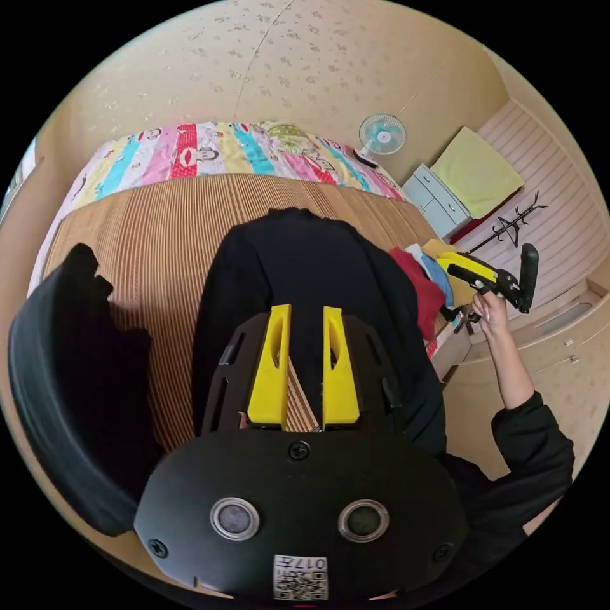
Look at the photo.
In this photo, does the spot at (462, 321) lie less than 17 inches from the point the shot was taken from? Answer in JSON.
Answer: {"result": false}
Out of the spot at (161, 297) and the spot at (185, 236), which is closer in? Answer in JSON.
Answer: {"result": "spot at (161, 297)"}
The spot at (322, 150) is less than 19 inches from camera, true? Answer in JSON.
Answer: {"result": false}
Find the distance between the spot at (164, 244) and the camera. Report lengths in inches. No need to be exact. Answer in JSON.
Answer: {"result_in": 18}
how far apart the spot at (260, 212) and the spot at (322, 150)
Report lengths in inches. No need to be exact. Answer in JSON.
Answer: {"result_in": 47}
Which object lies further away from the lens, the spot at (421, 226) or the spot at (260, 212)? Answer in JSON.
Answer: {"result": "spot at (421, 226)"}
